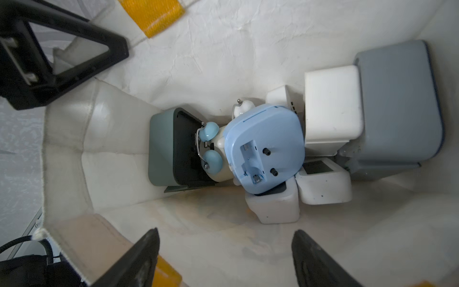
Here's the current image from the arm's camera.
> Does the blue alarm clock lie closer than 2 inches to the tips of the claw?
No.
